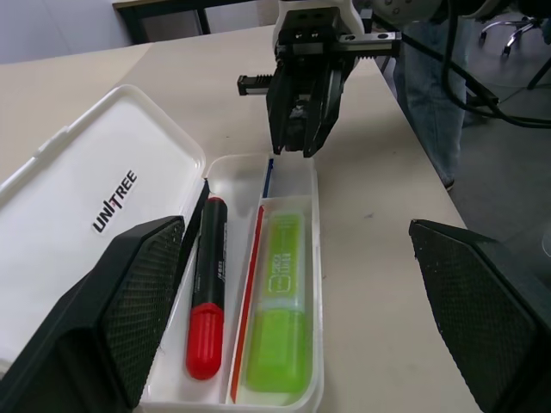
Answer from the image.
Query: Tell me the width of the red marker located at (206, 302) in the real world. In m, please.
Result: 0.018 m
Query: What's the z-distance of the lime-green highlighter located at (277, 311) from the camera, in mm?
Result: 182 mm
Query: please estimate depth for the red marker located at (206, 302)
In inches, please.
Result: 7.3 in
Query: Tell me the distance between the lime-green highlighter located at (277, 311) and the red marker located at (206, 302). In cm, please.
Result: 4.0 cm
